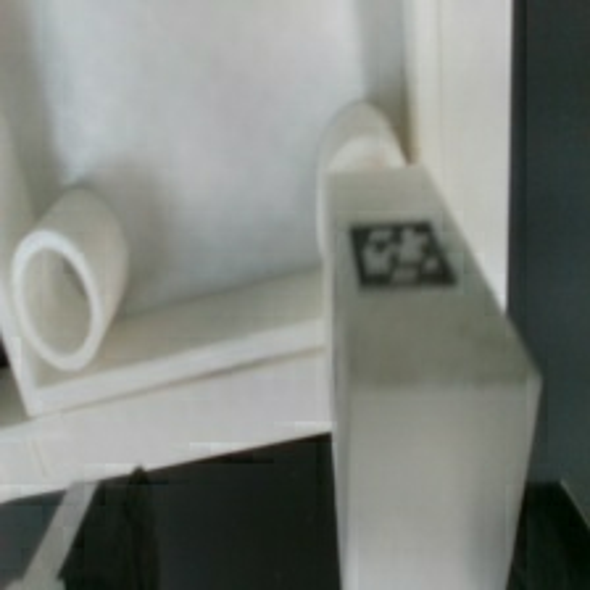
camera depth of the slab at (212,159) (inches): 7
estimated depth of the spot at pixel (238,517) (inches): 9
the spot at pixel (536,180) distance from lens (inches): 7
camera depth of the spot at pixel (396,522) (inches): 3
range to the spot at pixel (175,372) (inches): 7
